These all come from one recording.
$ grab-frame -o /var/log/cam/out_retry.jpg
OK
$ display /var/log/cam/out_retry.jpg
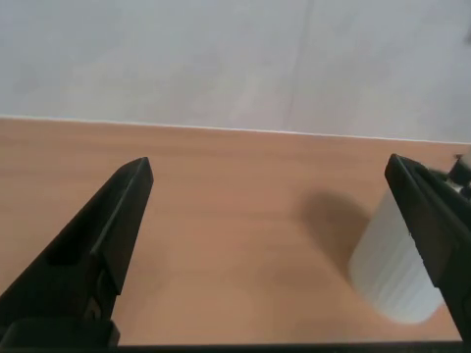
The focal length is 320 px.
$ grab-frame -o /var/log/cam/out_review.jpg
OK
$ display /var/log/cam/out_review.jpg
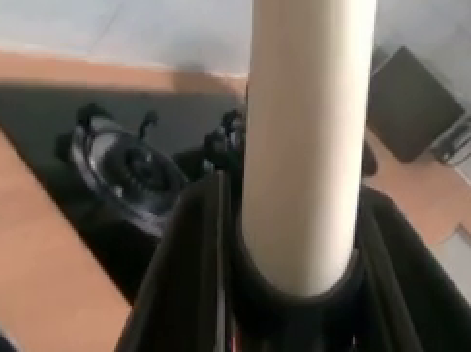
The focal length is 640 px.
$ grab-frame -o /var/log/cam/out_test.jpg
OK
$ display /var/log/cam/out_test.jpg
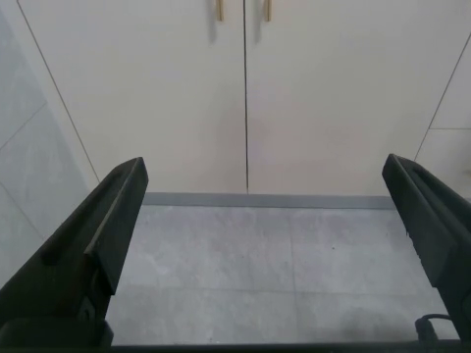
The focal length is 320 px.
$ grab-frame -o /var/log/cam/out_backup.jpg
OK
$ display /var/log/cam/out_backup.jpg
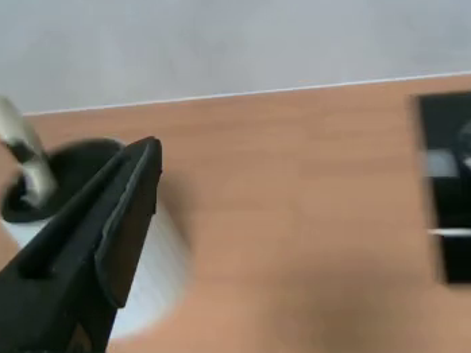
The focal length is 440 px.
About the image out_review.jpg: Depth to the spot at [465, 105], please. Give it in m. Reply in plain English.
I'd estimate 1.708 m.
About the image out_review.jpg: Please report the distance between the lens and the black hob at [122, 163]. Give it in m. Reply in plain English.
Around 0.871 m.
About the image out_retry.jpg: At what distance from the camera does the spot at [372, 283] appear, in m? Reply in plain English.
Its depth is about 0.498 m.
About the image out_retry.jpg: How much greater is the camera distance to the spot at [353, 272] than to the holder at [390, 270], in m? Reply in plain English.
Estimated 0.091 m.
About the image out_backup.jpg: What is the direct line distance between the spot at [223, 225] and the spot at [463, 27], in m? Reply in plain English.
Just about 0.566 m.
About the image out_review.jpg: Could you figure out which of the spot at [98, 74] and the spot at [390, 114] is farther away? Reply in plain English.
The spot at [390, 114] is the farther one.
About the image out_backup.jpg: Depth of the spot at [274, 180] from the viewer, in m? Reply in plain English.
The camera is 0.722 m from the spot at [274, 180].
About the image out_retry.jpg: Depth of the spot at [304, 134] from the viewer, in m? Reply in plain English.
Somewhere near 0.937 m.
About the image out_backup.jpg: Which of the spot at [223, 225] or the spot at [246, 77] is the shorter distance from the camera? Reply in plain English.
That's the spot at [223, 225].
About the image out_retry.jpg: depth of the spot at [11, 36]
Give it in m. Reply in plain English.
Looks like 0.733 m.
